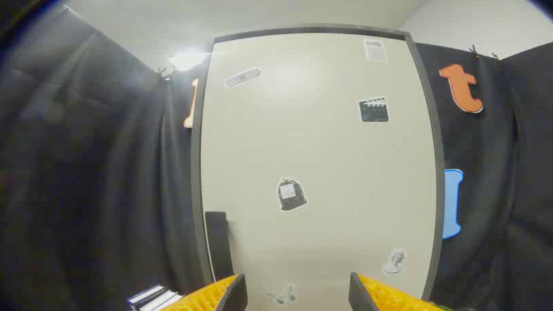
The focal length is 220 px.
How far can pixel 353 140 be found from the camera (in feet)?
0.89

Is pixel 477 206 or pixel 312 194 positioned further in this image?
pixel 477 206

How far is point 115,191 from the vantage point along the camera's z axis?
2.273 feet

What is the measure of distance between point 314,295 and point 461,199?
72.6 centimetres

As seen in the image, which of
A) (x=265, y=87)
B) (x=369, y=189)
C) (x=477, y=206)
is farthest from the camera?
(x=477, y=206)

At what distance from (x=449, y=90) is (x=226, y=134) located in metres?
0.87

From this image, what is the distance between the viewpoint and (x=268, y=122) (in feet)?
0.96

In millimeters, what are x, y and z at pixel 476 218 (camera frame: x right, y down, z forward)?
(762, 243, 559)

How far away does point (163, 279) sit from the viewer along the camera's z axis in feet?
2.38

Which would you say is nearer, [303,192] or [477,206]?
[303,192]

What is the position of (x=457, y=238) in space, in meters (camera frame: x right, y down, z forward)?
(0.688, 0.336, 0.580)

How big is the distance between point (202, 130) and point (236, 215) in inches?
5.71

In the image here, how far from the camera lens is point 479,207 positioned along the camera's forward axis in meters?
0.56

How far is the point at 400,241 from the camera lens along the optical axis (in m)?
0.24

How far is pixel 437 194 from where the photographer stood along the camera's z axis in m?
0.24

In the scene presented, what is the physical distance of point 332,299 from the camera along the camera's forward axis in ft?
0.79

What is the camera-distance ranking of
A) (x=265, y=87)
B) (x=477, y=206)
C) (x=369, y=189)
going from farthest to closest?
1. (x=477, y=206)
2. (x=265, y=87)
3. (x=369, y=189)

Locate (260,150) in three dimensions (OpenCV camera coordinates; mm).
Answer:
(-21, -8, 288)

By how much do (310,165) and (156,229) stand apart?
83.6cm

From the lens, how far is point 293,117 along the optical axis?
0.29 m

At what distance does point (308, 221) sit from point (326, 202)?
0.121ft

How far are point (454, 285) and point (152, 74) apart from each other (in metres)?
1.80
